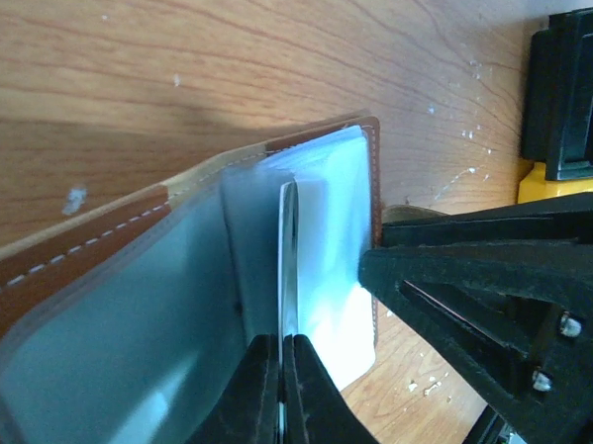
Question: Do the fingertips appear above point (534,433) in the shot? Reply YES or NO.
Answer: YES.

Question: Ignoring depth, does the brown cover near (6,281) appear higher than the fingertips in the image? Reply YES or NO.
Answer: YES.

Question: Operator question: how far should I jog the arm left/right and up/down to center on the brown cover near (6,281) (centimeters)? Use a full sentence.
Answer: To aim the arm at the brown cover near (6,281), jog it 4.8 cm left and 3.3 cm up.

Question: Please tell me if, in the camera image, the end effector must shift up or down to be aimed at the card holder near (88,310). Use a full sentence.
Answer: Aiming the end effector at the card holder near (88,310) requires, in the camera image, a move up.

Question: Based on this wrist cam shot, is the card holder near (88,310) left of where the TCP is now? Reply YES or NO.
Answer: YES

